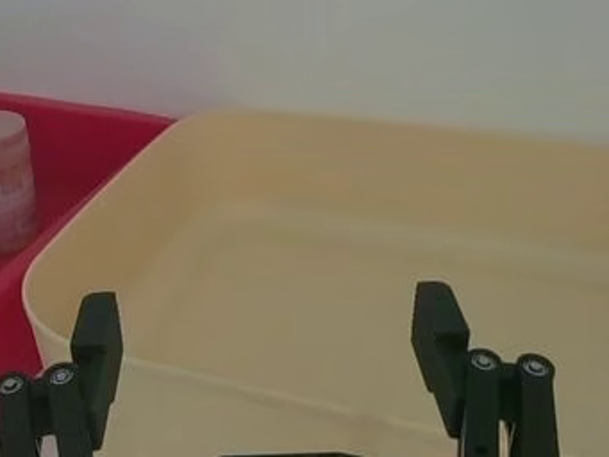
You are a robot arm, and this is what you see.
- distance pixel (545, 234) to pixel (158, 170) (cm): 24.2
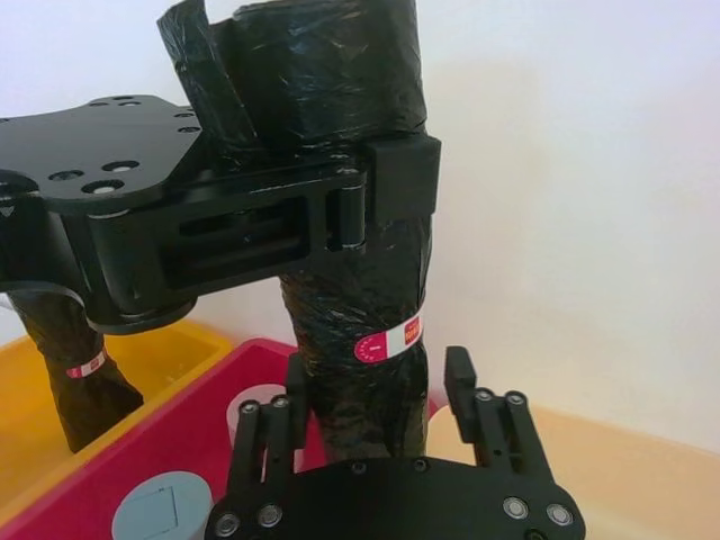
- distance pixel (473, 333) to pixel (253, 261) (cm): 25.7
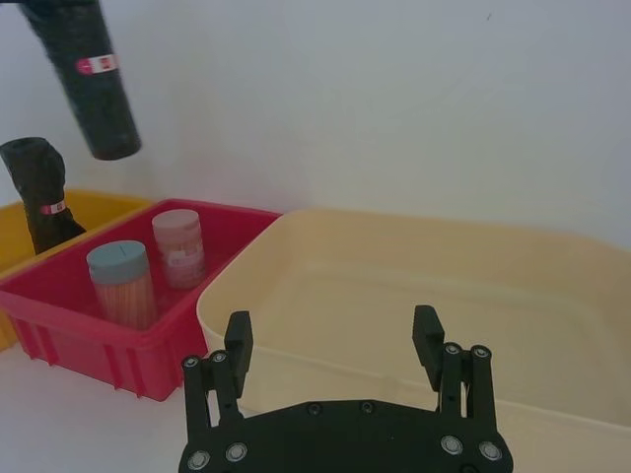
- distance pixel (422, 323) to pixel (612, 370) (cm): 27.6
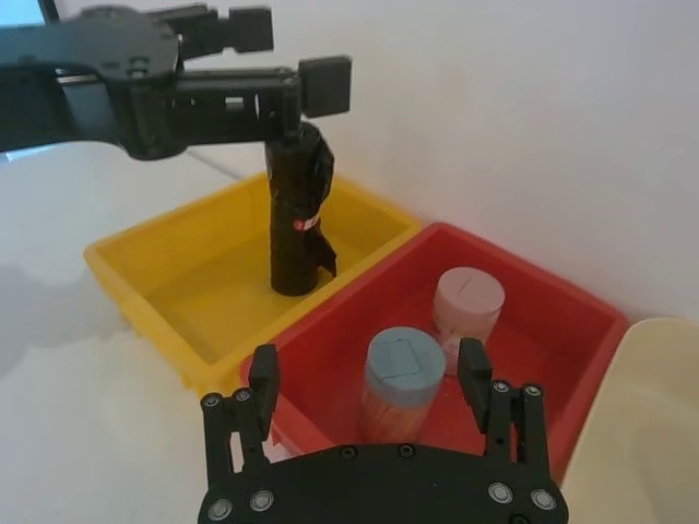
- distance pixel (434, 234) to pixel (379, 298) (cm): 8.1
